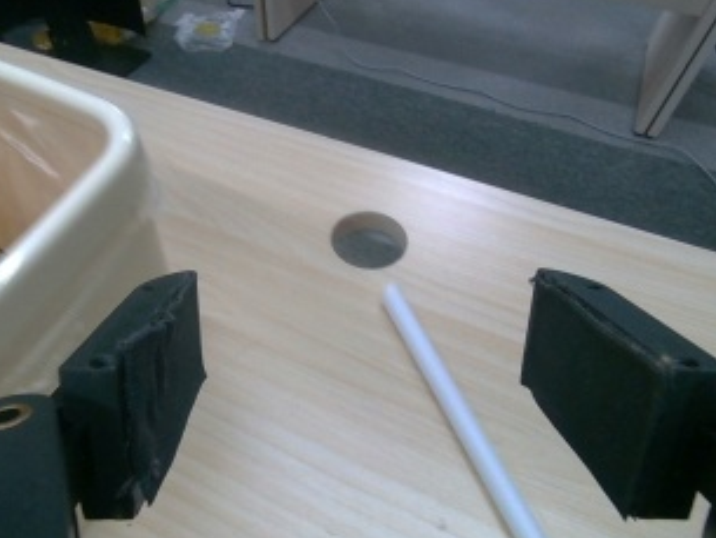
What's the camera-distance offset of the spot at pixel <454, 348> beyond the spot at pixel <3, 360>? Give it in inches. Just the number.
6.3
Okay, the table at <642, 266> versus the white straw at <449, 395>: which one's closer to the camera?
white straw
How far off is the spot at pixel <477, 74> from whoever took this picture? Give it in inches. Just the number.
64.2
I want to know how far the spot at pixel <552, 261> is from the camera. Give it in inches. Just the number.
13.2
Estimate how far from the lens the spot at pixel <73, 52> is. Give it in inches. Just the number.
57.4
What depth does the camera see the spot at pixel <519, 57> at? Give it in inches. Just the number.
66.9
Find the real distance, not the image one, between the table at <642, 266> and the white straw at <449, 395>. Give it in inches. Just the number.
6.5
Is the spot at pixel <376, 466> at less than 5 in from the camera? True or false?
false
